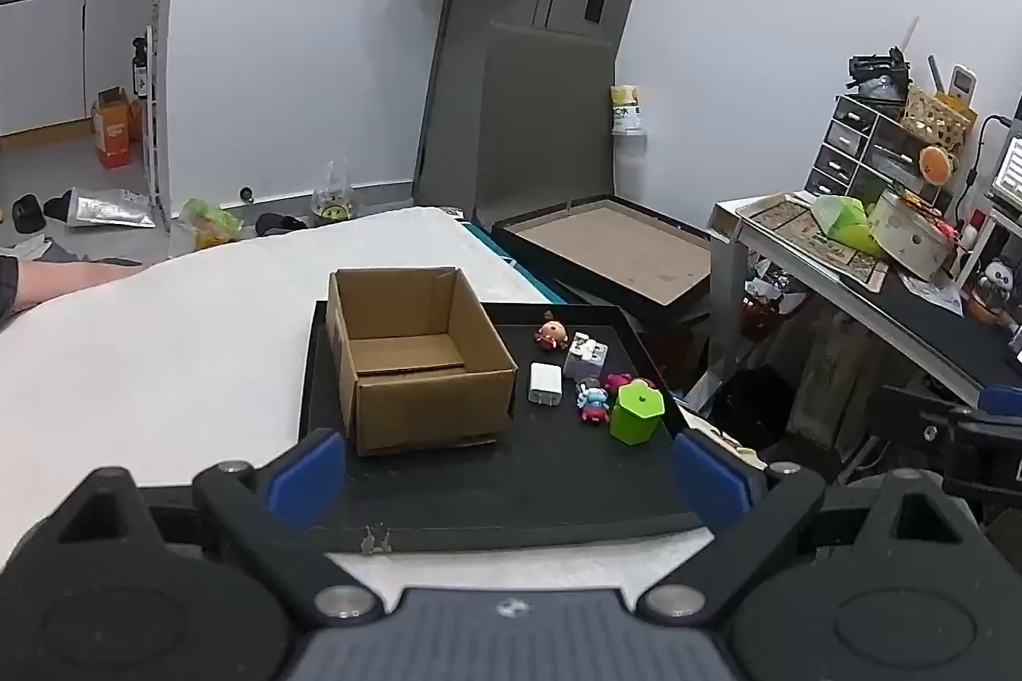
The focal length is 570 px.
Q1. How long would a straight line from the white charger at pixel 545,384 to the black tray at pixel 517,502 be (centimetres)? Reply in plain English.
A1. Estimated: 16.7 centimetres.

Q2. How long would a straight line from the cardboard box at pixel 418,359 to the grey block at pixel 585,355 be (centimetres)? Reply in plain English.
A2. Estimated: 20.4 centimetres.

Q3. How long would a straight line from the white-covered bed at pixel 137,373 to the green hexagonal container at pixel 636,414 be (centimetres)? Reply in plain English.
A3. Estimated: 58.6 centimetres.

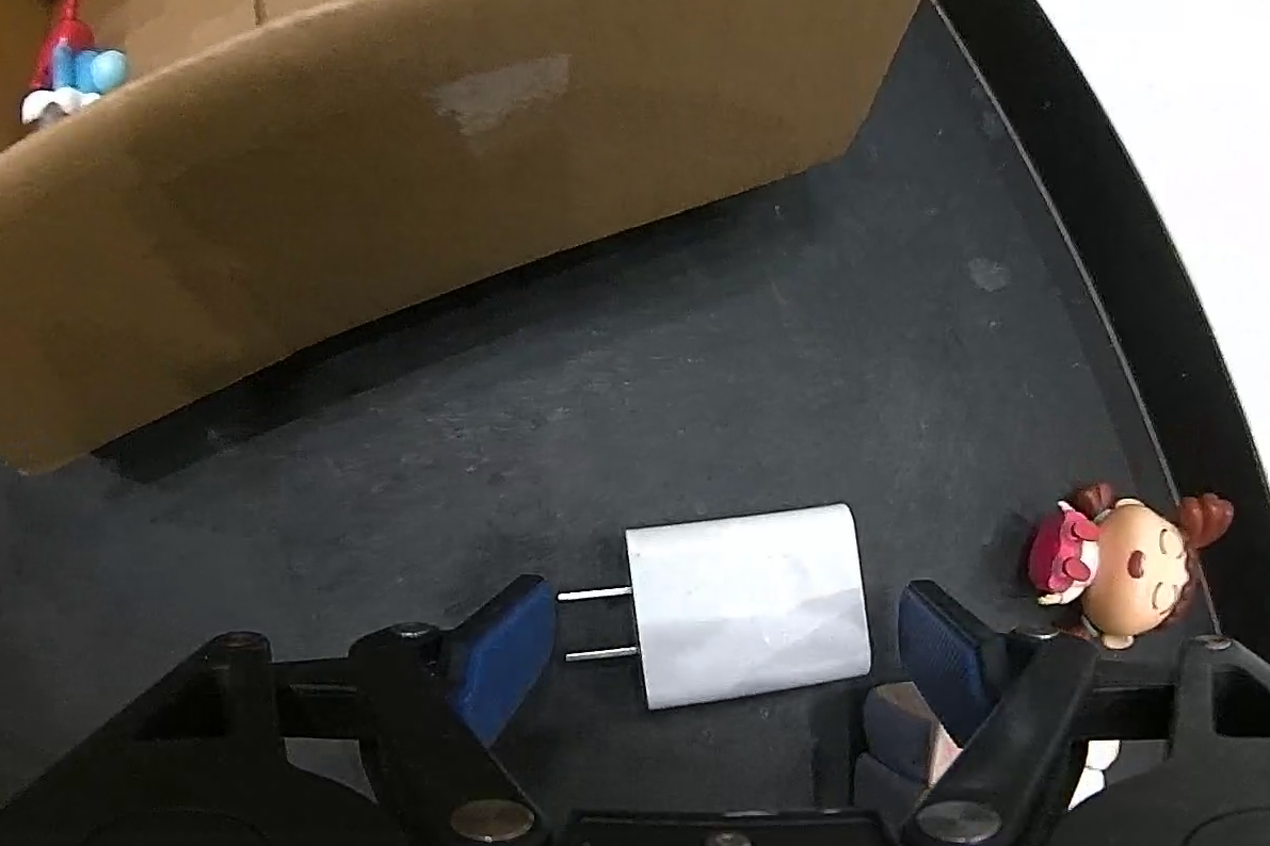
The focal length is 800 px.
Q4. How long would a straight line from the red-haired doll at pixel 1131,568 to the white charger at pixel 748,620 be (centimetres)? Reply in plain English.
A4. Estimated: 9.2 centimetres.

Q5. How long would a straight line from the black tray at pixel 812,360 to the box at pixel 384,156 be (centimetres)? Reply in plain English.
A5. Estimated: 11.7 centimetres.

